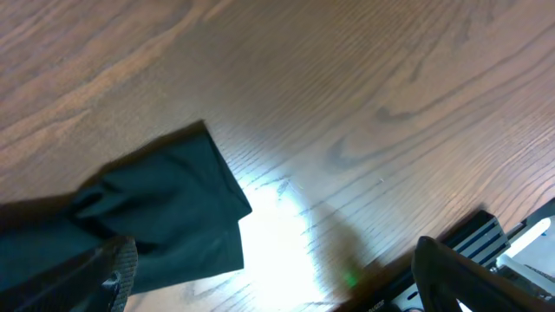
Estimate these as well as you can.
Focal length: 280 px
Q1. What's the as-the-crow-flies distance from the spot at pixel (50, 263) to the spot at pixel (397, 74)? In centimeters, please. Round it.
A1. 42 cm

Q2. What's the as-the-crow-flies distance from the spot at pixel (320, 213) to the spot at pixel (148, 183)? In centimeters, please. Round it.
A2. 20 cm

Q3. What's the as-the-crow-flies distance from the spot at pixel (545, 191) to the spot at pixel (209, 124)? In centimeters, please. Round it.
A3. 46 cm

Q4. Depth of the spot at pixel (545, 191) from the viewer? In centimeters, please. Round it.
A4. 39 cm

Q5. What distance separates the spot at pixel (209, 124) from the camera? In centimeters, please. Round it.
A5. 29 cm

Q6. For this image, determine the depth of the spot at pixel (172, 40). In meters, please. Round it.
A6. 0.27 m

